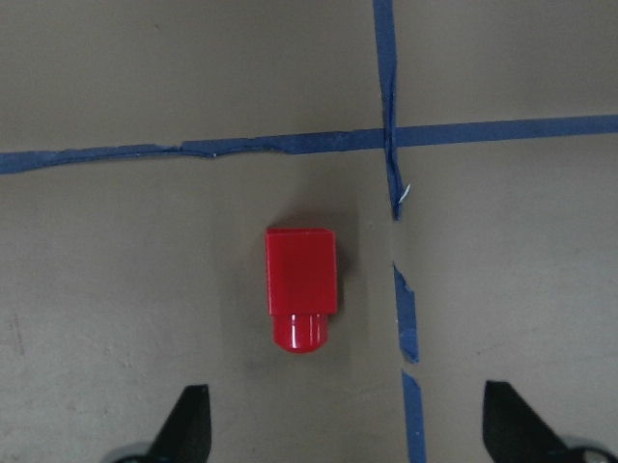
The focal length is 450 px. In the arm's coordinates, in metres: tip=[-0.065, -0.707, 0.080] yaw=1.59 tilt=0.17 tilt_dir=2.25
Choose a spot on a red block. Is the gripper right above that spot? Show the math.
Red block: pixel (301, 256)
Going straight down, the gripper lands at: (322, 353)
Gap right in the picture ~ -0.009 m
Gap up in the picture ~ 0.046 m
Picture right, in the arm's axes = (cos(yaw), sin(yaw)) = (cos(1.59), sin(1.59)) = (-0.019, 1.000)
Picture up, in the arm's axes = (-sin(yaw), cos(yaw)) = (-1.000, -0.019)
Move = gap right * picture right + gap up * picture up = -0.009 * (-0.019, 1.000) + 0.046 * (-1.000, -0.019) = (-0.046, -0.010) m
New position = tip + move = (-0.065, -0.707) + (-0.046, -0.010) = (-0.111, -0.717) m
Length of the move = sqrt((-0.046)**2 + (-0.010)**2) = 0.047 m
Lined up (within 0.02 m)? 0.047 >= 0.02, so no
